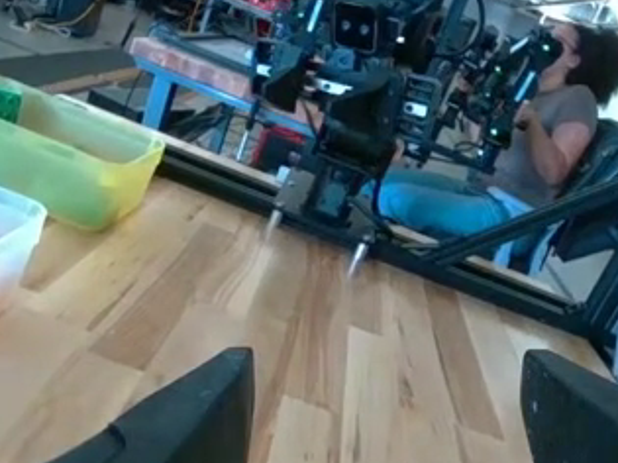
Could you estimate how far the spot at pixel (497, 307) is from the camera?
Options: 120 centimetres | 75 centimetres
75 centimetres
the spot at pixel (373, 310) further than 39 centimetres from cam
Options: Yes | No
Yes
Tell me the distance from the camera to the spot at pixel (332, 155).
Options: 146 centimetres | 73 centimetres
73 centimetres
